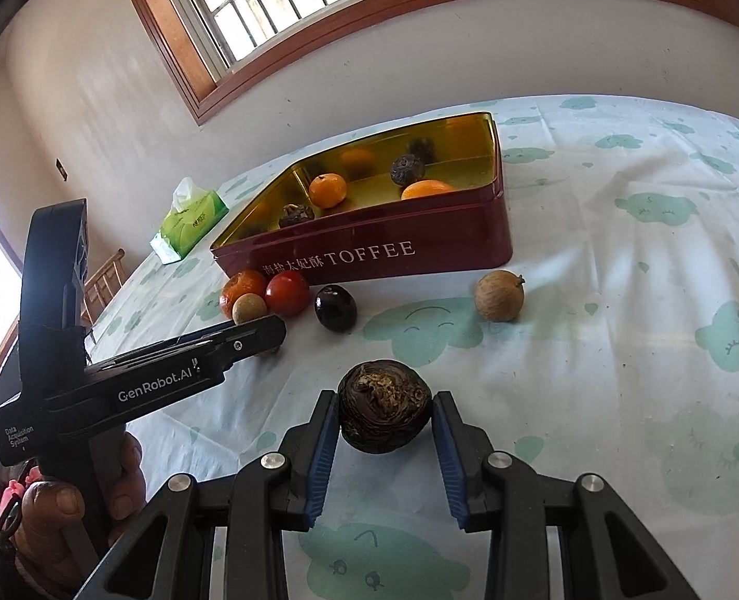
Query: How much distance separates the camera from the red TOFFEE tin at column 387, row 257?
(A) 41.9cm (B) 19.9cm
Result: B
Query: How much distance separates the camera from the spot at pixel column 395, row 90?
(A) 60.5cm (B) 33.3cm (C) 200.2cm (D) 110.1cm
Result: A
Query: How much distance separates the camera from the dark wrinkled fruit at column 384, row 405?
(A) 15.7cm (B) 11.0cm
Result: B
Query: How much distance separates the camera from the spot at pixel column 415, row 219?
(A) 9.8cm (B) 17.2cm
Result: B
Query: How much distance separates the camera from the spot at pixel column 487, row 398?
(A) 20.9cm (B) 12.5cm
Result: B
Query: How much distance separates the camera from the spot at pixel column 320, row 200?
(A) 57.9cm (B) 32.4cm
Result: B
